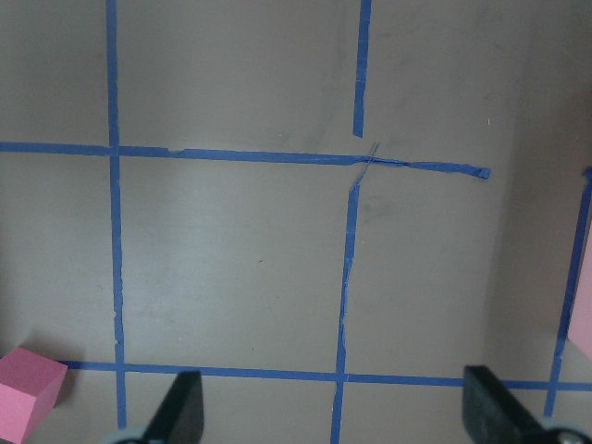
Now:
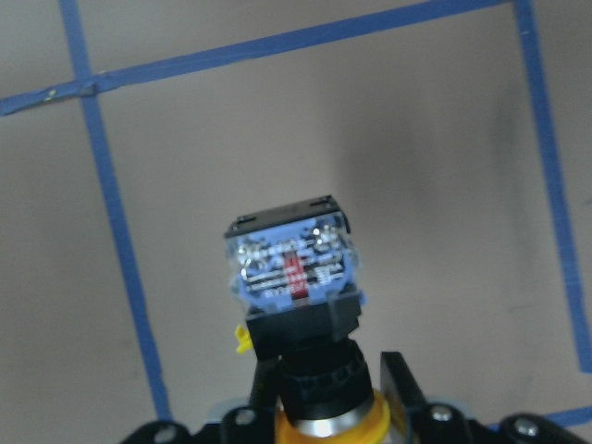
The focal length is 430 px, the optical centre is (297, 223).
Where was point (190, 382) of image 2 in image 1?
[133, 90]
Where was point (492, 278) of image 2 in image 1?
[318, 69]
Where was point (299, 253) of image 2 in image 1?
out of view
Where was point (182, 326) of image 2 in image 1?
[135, 54]
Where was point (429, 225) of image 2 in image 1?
[290, 28]
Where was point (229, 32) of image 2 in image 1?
out of view
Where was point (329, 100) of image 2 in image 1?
out of view
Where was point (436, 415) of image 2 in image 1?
on the gripper
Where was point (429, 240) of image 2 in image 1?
[288, 38]
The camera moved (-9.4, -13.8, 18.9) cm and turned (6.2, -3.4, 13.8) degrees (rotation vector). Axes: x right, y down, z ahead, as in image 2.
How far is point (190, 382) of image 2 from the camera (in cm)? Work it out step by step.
Match in image 1: (133, 90)
Lens distortion: small
With the camera's turn undone = (133, 90) rotated by (-6.2, 3.4, -13.8) degrees = (144, 179)
Shift in y = 179 - 382 = -203 px
Pixels from centre = 179 - 223 = -44 px
Depth = (focal length · move down - pixels from centre · move ahead) / shift = (430 · (-13.8) - (-44) · 18.9) / (-203) = (-5934 - (-831.6)) / (-203) = -5102.4 / (-203) = 25.1 cm
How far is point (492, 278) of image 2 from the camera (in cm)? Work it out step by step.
Match in image 1: (318, 69)
Lens distortion: small
With the camera's turn undone = (318, 69) rotated by (-6.2, 3.4, -13.8) degrees = (312, 116)
Shift in x = 312 - 492 = -180 px
Pixels from centre = 312 - 297 = 15 px
Depth = (focal length · move right - pixels from centre · move ahead) / shift = (430 · (-9.4) - 15 · 18.9) / (-180) = (-4042 - 283.5) / (-180) = -4325.5 / (-180) = 24.0 cm
